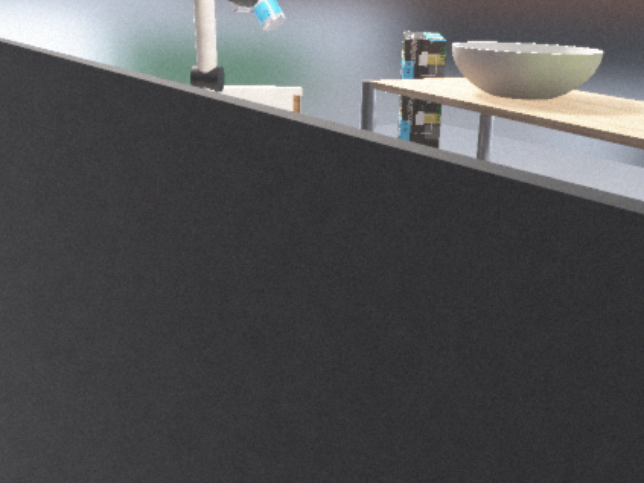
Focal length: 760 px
Between the bowl at pixel (526,67) and the spot at (437,58), the object deeper in the scene is the spot at (437,58).
Between the spot at (515,86) and the spot at (67,450), the object deeper in the scene is the spot at (67,450).
Between the spot at (484,133) and the spot at (92,264), the object deeper in the scene is the spot at (484,133).
Between the spot at (641,128) and the spot at (440,96), the object deeper in the scene is the spot at (440,96).
